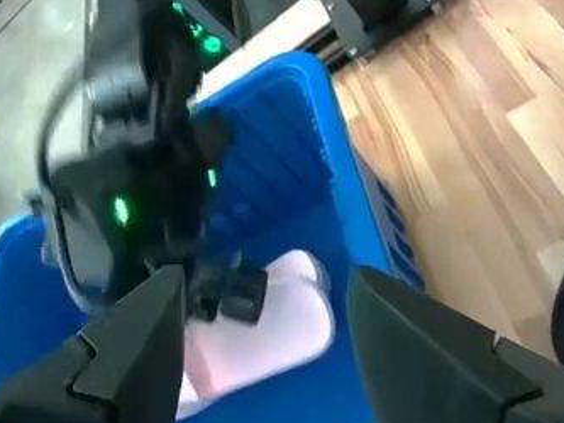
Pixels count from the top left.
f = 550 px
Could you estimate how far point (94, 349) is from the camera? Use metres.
0.067 m

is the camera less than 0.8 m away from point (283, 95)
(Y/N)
Y

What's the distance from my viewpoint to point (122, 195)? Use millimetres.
320 mm

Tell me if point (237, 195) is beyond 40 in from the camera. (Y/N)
N

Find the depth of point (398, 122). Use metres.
0.654 m

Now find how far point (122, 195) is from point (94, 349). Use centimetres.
26.5 cm

